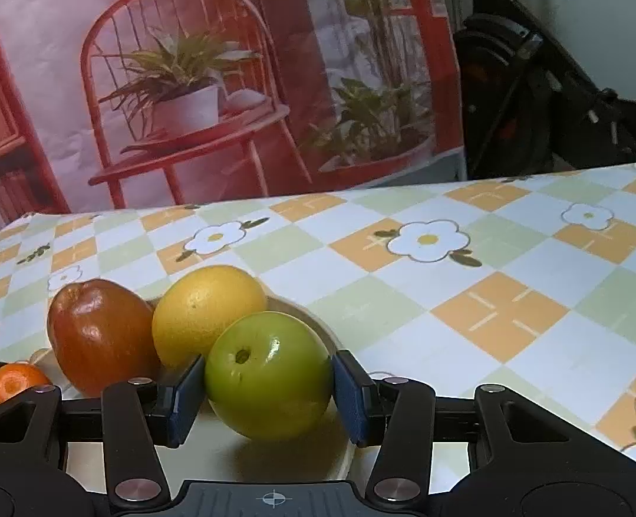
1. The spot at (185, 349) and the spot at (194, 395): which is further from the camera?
the spot at (185, 349)
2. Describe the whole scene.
A black gripper holds a round green fruit over a pale plate, with a reddish-brown fruit, a yellow fruit and part of an orange one nearby. The table is covered with a checked cloth in white, green and orange with white flowers. Behind it are a picture of potted plants and a red chair, and some dark equipment on the right.
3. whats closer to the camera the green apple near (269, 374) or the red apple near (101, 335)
the green apple
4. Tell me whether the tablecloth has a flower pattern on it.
Yes, the tablecloth is decorated with white flowers.
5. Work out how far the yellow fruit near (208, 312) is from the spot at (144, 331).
about 4.1 cm
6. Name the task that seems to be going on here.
Picking up or placing fruit
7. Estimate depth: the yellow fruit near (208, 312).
about 18.3 cm
